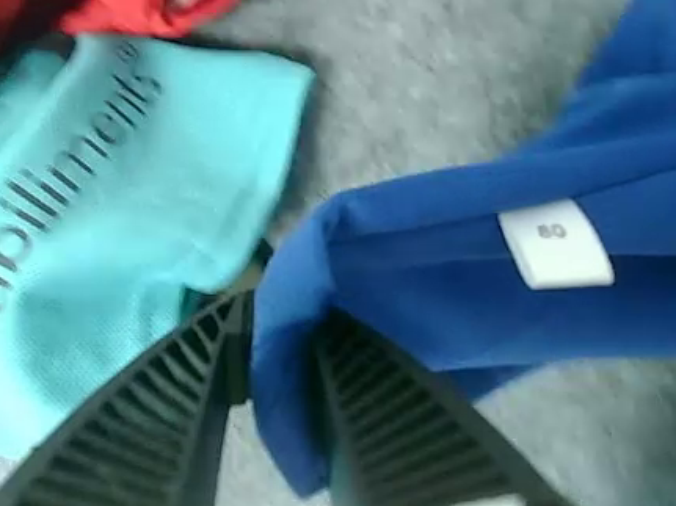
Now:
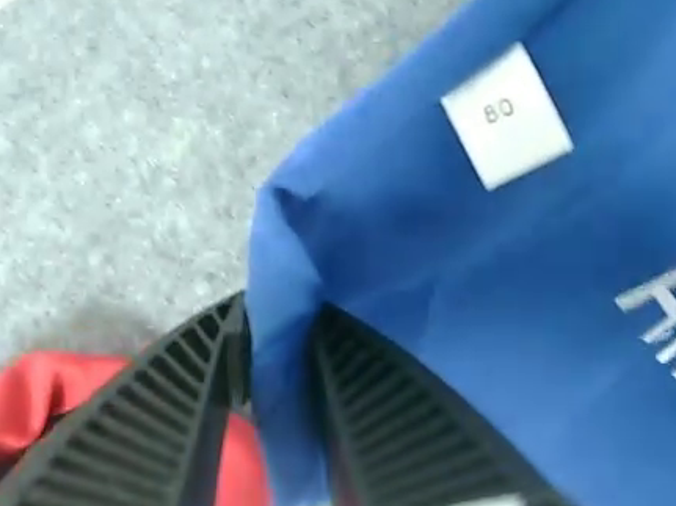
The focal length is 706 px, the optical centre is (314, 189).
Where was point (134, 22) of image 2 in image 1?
out of view
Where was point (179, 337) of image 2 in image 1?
on the gripper
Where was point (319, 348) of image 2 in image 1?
on the gripper
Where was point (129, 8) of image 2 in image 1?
out of view
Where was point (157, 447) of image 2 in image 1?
on the gripper
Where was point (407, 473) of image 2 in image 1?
on the gripper
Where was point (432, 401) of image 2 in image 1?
on the gripper
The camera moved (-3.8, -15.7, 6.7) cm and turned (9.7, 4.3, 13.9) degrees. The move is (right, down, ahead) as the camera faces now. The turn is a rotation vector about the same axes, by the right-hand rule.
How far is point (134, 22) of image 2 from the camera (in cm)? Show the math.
Match in image 1: out of view, so can't triangulate
Depth by eye ≈ 29.9 cm
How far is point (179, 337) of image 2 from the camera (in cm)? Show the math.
Match in image 1: it moves with the camera, so can't triangulate
Depth by eye ≈ 11.6 cm
